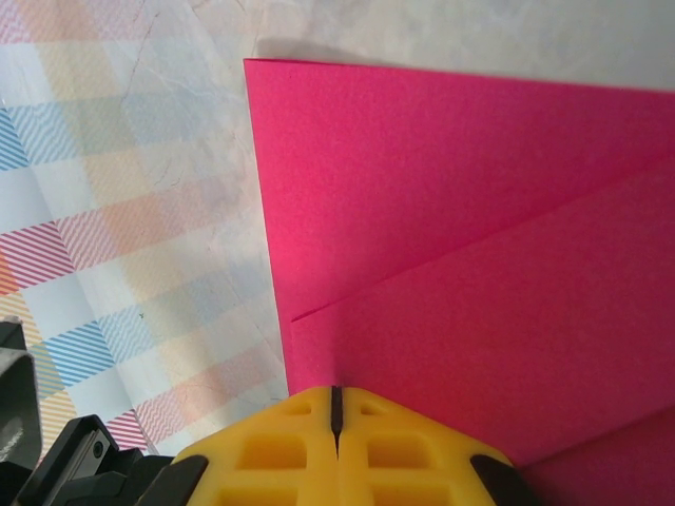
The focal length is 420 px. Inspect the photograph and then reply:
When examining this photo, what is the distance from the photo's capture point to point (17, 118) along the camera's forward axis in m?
0.488

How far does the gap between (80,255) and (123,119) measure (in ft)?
1.216

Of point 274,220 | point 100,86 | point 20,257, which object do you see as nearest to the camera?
point 274,220

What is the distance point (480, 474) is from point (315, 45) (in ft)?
0.221

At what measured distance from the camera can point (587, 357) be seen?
47mm

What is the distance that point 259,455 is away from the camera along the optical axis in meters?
0.071

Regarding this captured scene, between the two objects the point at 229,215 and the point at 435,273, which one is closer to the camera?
the point at 435,273

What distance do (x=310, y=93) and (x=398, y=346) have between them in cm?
4.5

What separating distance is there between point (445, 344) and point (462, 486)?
1.9 centimetres

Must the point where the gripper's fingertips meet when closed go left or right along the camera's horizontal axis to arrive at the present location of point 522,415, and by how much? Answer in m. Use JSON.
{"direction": "right", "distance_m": 0.025}

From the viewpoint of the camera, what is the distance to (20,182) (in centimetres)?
62.1

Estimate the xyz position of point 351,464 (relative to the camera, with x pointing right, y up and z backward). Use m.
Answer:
(0.003, -0.031, -0.061)

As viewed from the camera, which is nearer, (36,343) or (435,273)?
(435,273)

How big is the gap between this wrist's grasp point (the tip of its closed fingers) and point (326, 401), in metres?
0.014

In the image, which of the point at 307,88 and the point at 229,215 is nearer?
the point at 307,88

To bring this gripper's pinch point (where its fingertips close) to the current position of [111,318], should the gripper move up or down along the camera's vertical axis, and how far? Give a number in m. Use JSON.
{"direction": "down", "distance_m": 0.035}

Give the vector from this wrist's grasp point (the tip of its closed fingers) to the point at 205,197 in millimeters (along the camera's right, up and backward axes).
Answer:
(-38, 51, -26)

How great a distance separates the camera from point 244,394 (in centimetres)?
15.9

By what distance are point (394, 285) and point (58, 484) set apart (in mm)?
142

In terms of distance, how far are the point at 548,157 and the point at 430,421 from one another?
0.164 feet

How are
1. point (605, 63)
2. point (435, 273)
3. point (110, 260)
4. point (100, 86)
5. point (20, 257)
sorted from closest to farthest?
point (605, 63)
point (435, 273)
point (100, 86)
point (110, 260)
point (20, 257)

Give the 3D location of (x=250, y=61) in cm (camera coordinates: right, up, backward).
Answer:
(-1.5, 3.6, -7.7)

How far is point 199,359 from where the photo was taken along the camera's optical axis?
0.637 ft

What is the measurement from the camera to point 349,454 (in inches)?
2.48

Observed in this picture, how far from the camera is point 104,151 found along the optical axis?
0.641 ft

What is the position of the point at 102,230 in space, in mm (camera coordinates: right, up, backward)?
(-158, 17, -283)

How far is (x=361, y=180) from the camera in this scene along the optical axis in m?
0.066
